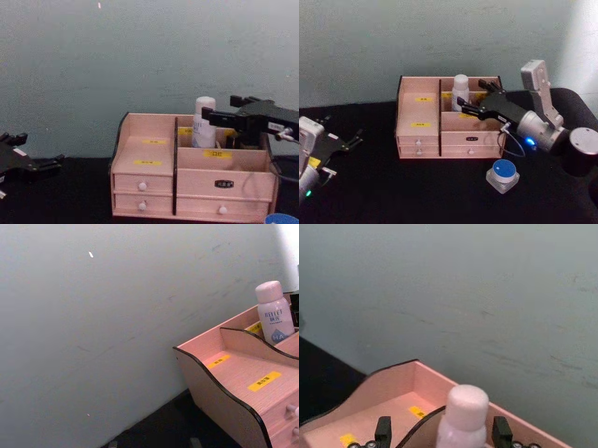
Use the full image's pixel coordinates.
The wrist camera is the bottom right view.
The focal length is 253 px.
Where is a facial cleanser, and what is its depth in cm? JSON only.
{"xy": [461, 429], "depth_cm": 21.0}
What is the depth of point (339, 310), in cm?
63.0
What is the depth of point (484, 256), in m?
0.359
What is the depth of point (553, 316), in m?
0.320
